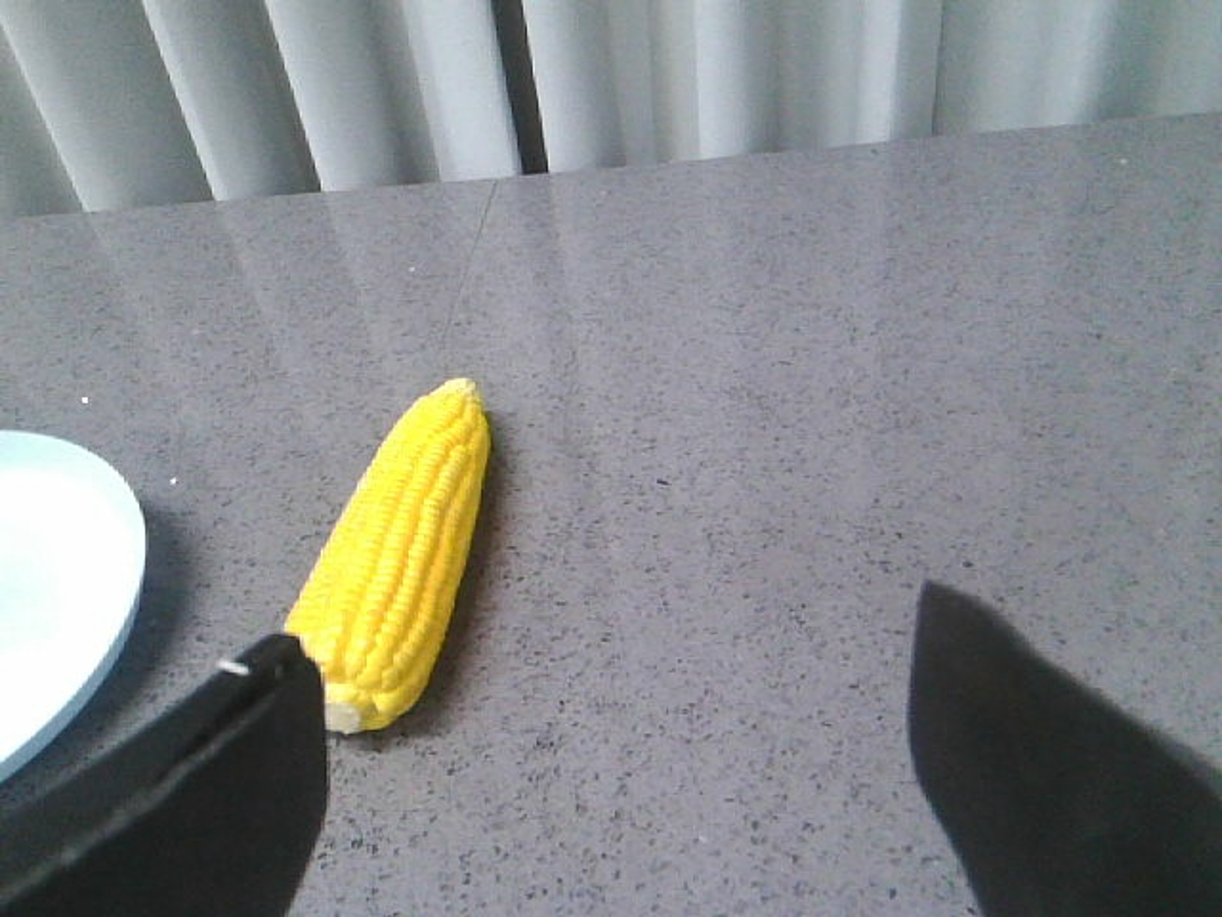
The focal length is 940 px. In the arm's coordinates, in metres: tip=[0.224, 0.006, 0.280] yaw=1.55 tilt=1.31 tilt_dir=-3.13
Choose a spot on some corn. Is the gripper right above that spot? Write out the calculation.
Corn: at (375, 602)
Spot straight below the gripper: below the picture
Gap right in the picture ≈ -0.097 m
Gap up in the picture ≈ 0.142 m
Picture right, in the arm's axes = (cos(yaw), sin(yaw)) = (cos(1.55), sin(1.55)) = (0.021, 1.000)
Picture up, in the arm's axes = (-sin(yaw), cos(yaw)) = (-1.000, 0.021)
Move = gap right × picture right + gap up × picture up = -0.097 × (0.021, 1.000) + 0.142 × (-1.000, 0.021) = (-0.144, -0.094) m
Goal = tip + move = (0.224, 0.006) + (-0.144, -0.094) = (0.080, -0.088) m
Length of the move = √((-0.144)² + (-0.094)²) = 0.172 m
Lined up (within 0.02 m)? 0.172 ≥ 0.02, so no
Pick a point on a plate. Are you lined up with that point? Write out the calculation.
Plate: at (69, 511)
Spot straight below the gripper: below the picture
Gap right in the picture ≈ -0.260 m
Gap up in the picture ≈ 0.241 m
Picture right, in the arm's axes = (cos(yaw), sin(yaw)) = (cos(1.55), sin(1.55)) = (0.021, 1.000)
Picture up, in the arm's axes = (-sin(yaw), cos(yaw)) = (-1.000, 0.021)
Move = gap right × picture right + gap up × picture up = -0.260 × (0.021, 1.000) + 0.241 × (-1.000, 0.021) = (-0.246, -0.255) m
Goal = tip + move = (0.224, 0.006) + (-0.246, -0.255) = (-0.022, -0.249) m
Length of the move = √((-0.246)² + (-0.255)²) = 0.354 m
Lined up (within 0.02 m)? 0.354 ≥ 0.02, so no
